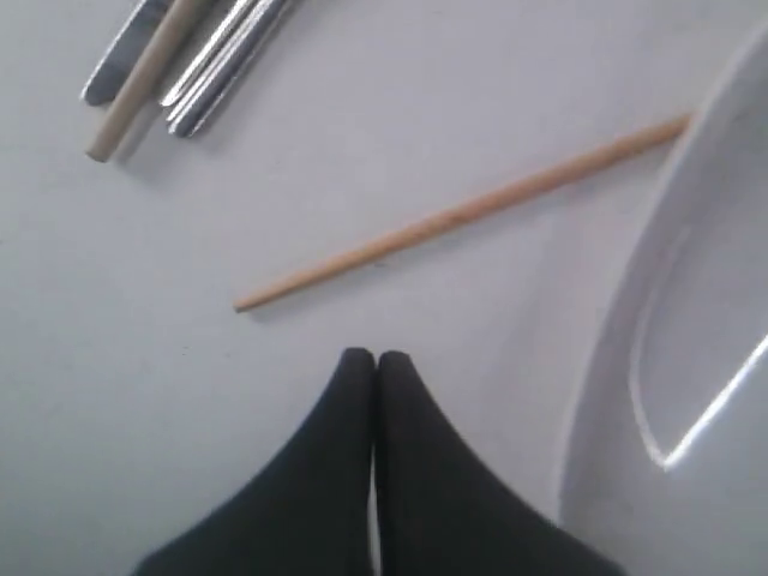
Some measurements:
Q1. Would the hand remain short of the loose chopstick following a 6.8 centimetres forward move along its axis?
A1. yes

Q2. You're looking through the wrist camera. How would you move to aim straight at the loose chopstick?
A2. right: 3.3 centimetres and up: 0.8 centimetres

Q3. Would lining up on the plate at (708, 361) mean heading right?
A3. yes

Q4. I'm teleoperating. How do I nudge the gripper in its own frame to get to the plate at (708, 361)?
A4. right: 13.6 centimetres, down: 5.2 centimetres and forward: 11.3 centimetres

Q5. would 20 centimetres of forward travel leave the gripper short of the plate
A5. no

